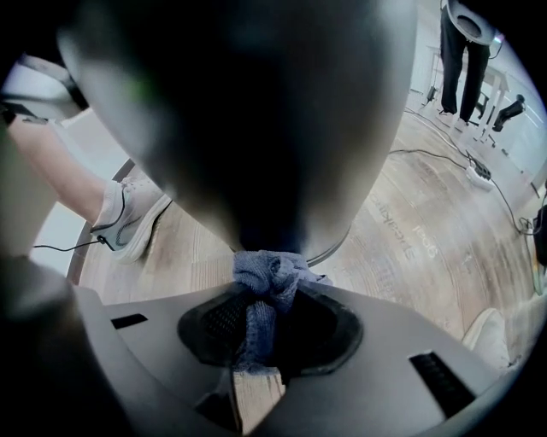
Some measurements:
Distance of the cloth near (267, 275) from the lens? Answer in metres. 0.098 m
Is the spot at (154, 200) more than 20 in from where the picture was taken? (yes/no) no
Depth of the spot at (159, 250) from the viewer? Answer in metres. 0.219 m
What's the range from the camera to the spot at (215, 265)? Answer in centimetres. 18.2 cm
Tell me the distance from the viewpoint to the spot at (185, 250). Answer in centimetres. 20.8 cm
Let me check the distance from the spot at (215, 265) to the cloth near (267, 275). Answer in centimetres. 12.1 cm
